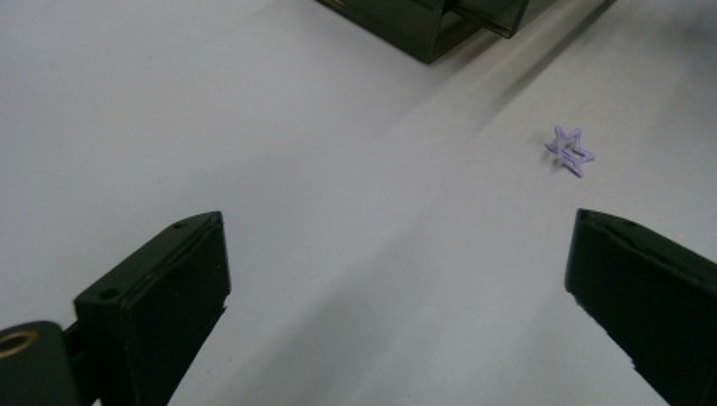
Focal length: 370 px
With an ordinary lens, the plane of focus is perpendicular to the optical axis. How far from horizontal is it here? 34 deg
